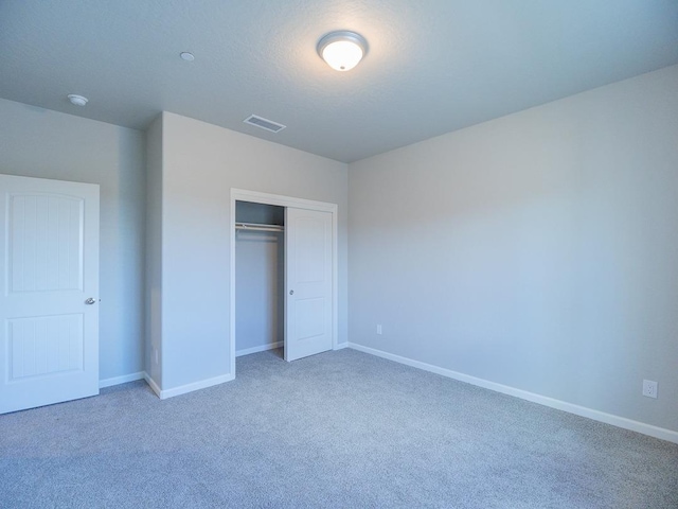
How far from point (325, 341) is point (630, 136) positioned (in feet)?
12.8

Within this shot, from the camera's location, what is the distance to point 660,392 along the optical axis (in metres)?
2.41

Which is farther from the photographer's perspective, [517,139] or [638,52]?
[517,139]

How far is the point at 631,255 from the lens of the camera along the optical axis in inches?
99.5

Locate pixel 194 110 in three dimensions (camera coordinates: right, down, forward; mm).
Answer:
(-1400, -1389, 3143)

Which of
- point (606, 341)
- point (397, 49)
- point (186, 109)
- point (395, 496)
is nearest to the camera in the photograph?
point (395, 496)

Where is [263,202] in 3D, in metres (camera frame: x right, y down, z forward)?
(-0.91, -0.63, 3.91)

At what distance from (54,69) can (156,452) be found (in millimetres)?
2892

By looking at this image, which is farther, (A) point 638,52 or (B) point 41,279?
(B) point 41,279

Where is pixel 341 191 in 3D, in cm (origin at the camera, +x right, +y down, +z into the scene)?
(4, -95, 488)

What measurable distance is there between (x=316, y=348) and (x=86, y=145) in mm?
3504

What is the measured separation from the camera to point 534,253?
304 centimetres

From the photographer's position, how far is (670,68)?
7.79 ft

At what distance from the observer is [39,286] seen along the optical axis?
293cm

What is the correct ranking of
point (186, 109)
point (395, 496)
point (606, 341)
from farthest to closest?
point (186, 109) > point (606, 341) > point (395, 496)

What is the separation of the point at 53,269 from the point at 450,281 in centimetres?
395

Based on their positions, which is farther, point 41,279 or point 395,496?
point 41,279

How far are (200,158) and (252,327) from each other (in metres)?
2.40

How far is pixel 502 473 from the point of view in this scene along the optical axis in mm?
2049

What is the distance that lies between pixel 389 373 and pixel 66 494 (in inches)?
114

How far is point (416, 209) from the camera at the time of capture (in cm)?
402

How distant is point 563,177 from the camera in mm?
2869

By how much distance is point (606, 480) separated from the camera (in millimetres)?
1974
